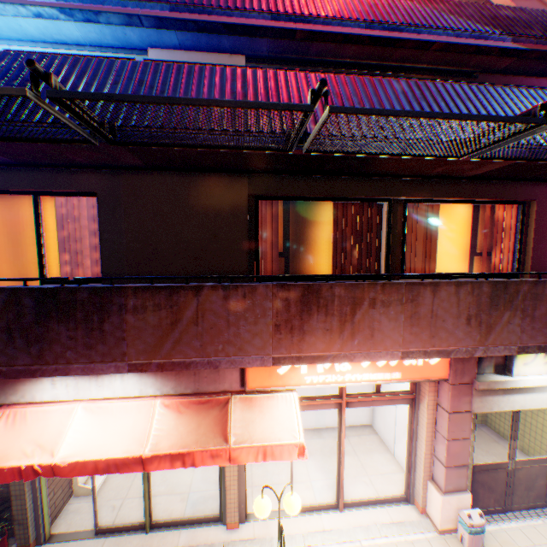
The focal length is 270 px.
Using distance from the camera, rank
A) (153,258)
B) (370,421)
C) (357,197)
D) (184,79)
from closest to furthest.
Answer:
(184,79), (153,258), (357,197), (370,421)

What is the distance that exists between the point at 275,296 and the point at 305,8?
6263mm

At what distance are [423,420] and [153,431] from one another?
5452mm

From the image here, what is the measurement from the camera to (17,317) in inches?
140

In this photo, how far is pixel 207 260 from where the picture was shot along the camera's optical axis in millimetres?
5055

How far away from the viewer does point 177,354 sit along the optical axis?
3832mm

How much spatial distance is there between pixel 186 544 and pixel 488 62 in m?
12.8

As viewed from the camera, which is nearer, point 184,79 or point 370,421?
point 184,79

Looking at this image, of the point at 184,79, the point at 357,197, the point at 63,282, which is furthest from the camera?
the point at 357,197

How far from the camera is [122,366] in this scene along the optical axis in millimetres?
3787

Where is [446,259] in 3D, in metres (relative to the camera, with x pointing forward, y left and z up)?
(6.27, -3.96, 0.32)

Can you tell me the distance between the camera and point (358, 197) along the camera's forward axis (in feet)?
17.3

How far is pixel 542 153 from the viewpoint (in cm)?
387

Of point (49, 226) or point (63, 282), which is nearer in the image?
point (63, 282)

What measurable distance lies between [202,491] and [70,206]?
703cm

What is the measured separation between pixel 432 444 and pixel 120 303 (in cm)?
679

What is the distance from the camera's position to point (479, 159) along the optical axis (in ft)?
13.3

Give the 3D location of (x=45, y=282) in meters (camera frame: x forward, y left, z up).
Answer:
(4.91, 4.09, -0.16)

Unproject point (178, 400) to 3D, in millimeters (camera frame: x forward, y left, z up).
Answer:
(4906, 1710, -2277)

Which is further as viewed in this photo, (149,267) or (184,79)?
(149,267)

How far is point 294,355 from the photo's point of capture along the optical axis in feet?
13.3

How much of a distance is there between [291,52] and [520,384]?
869 cm

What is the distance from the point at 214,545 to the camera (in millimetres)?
5418
